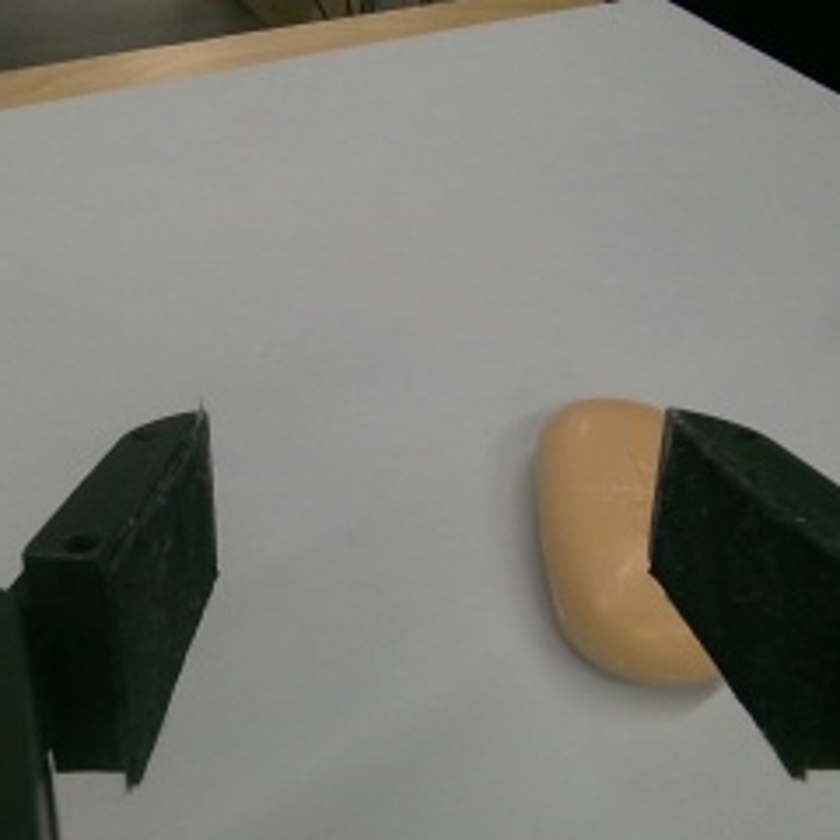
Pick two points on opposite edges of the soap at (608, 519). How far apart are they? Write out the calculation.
Physical size ≈ 8.7 cm
Endpoints: (584, 399), (643, 684)
Size in the image = √((643 − 584)² + (684 − 399)²) = 291 px
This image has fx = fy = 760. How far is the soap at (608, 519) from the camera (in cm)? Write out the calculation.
Distance = focal length × physical size / size in the image = 760 × 8.7 / 291 = 22.7 cm
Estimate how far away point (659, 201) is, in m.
0.361
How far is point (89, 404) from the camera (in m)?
0.246
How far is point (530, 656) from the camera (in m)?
0.206
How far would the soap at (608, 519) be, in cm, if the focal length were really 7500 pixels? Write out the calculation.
Distance = focal length × physical size / size in the image = 7500 × 8.7 / 291 = 224.2 cm
